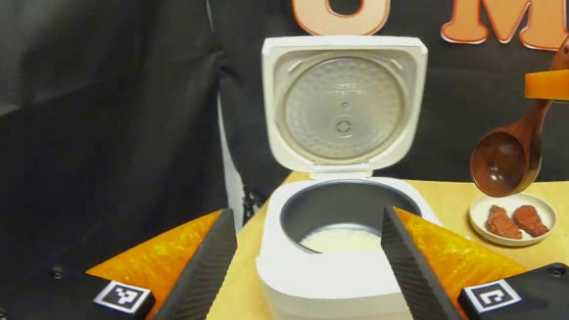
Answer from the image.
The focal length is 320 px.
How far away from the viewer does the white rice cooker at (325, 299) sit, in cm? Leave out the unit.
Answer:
27.0
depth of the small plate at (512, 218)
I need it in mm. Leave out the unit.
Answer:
535
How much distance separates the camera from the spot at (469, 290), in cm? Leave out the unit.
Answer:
7.6
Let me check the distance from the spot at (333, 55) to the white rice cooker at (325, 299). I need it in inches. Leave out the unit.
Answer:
13.7
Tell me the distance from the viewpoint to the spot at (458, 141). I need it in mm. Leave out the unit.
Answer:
760
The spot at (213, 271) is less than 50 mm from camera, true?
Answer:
no
